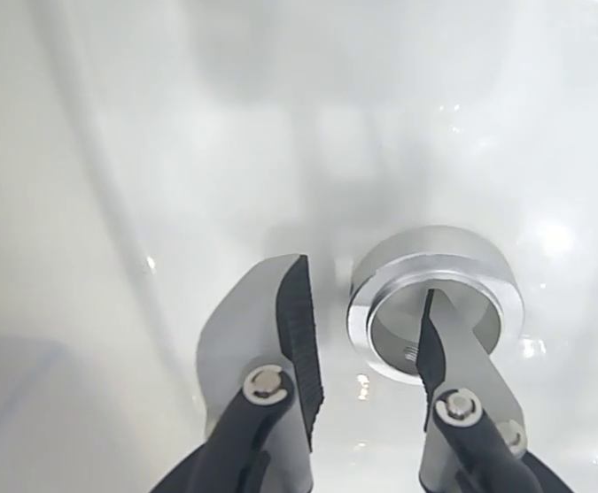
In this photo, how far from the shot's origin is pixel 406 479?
0.553ft

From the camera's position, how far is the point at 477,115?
0.313 feet

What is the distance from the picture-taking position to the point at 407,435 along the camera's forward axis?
15.4 cm

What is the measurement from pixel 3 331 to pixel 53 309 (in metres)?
0.022

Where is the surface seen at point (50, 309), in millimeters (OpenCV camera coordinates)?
(-84, 21, 151)

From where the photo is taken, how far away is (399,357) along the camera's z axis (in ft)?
0.408

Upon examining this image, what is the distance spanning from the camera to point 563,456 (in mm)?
148

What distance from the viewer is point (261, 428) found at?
7.8cm

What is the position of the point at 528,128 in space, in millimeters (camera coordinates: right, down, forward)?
(53, -28, 94)

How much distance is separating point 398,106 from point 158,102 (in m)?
0.057

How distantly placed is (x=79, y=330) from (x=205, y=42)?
0.107 m

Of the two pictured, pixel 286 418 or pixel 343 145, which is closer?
pixel 286 418

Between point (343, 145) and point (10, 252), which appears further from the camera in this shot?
point (10, 252)

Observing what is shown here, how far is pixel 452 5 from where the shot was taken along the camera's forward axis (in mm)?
87

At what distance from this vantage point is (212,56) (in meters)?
0.101

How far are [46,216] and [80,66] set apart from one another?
46 mm

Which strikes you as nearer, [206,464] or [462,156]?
[206,464]
